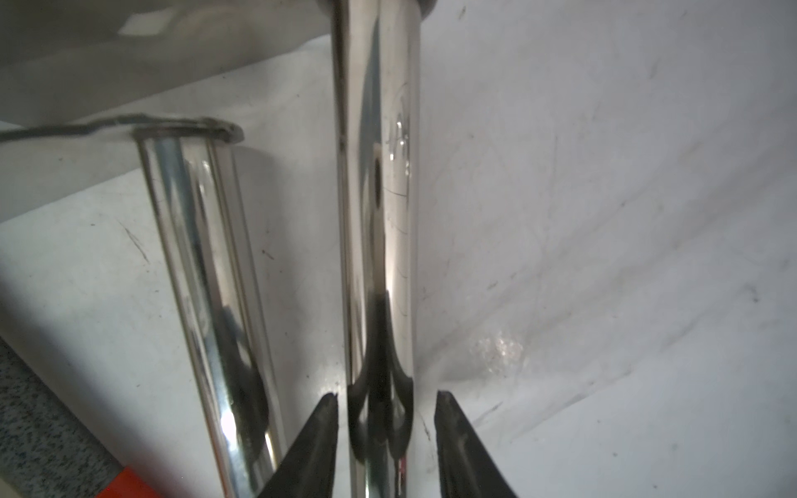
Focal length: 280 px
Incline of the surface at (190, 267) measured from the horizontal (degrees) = 7
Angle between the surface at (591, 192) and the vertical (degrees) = 90
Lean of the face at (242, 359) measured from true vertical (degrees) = 58
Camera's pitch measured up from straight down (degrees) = 12
